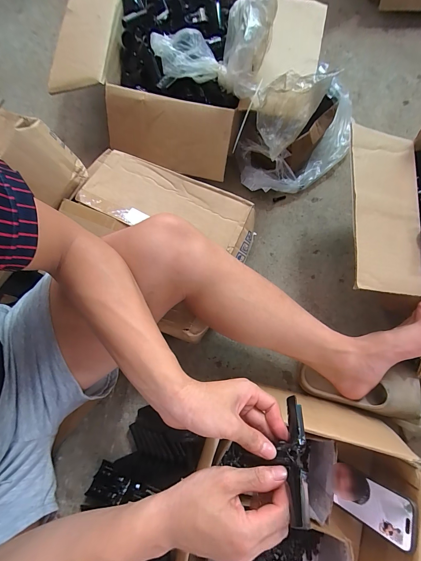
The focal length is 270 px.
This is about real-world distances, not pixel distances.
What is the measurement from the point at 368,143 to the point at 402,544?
0.637 m

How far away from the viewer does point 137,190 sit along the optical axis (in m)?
0.530

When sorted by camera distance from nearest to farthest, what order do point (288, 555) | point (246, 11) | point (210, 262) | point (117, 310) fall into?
point (117, 310)
point (210, 262)
point (288, 555)
point (246, 11)

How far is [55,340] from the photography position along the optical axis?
402mm

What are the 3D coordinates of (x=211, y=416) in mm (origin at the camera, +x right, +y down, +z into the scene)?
(2, 141, 266)

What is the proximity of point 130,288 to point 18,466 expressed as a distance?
33.8 cm

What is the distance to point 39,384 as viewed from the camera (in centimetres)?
40.7

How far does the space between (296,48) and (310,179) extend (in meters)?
0.250

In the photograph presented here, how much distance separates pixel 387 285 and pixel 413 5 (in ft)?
2.595

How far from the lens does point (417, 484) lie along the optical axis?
14.34 inches

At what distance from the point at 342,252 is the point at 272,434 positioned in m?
0.453

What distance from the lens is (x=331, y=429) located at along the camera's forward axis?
15.46 inches

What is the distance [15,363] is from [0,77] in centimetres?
84.8

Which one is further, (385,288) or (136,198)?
(136,198)

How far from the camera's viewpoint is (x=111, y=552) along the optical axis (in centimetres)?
23.8

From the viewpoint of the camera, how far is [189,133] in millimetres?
577

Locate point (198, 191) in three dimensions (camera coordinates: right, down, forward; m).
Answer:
(-0.021, -0.166, 0.529)

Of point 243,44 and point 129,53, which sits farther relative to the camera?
point 129,53

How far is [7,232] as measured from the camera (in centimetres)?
25.3

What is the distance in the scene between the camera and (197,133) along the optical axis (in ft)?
1.879

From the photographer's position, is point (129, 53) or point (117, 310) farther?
point (129, 53)

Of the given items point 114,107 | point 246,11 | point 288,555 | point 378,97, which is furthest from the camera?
point 378,97

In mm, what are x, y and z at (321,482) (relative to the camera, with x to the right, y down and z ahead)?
(190, 347, 422)
